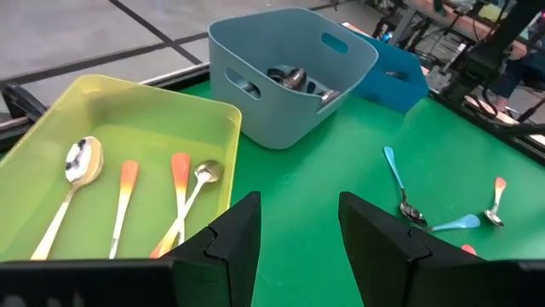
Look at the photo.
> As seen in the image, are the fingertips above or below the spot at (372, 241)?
In the image, the fingertips are above the spot at (372, 241).
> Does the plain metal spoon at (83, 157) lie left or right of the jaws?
left
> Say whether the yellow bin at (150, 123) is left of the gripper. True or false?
True.
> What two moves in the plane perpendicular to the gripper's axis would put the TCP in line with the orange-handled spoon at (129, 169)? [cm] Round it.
You'd move 18 centimetres to the left and 7 centimetres down.
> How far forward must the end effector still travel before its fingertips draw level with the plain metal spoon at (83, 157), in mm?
That'd be 175 millimetres.
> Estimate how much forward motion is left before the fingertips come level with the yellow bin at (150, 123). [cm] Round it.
I'd say 25 centimetres.
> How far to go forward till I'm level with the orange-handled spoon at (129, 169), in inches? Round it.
Roughly 8 inches ahead of the tips.
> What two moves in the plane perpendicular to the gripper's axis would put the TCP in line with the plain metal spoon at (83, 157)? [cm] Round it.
The alignment correction needed for the plain metal spoon at (83, 157) in the gripper's frame is 21 centimetres to the left and 4 centimetres down.
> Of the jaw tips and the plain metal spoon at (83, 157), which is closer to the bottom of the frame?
The jaw tips are closer to the bottom edge than the plain metal spoon at (83, 157).
